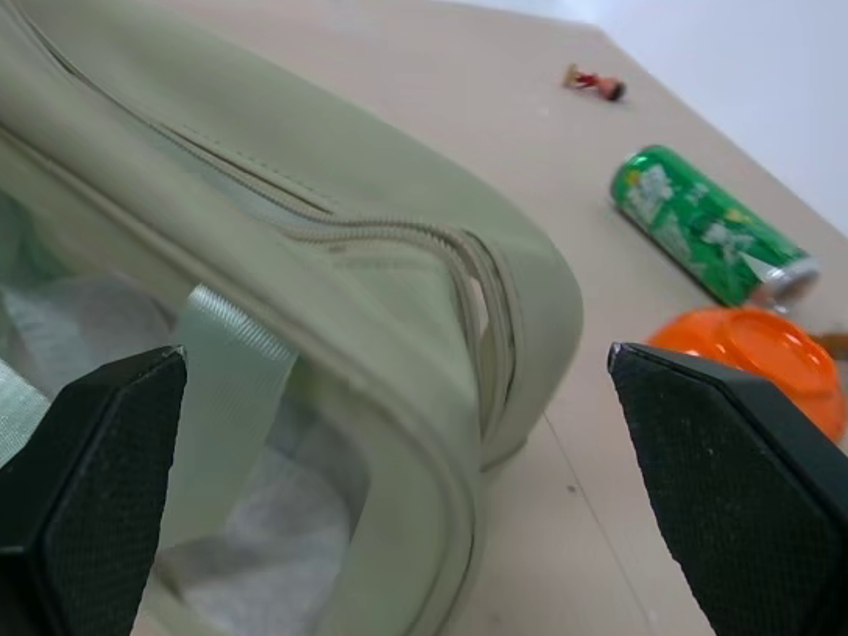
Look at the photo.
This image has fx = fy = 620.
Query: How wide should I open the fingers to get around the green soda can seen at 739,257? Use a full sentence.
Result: A grasp on the green soda can seen at 739,257 requires a jaw opening of about 2 in.
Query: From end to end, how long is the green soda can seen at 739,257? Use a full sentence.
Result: Taking its longest dimension, the green soda can seen at 739,257 measures about 6 in.
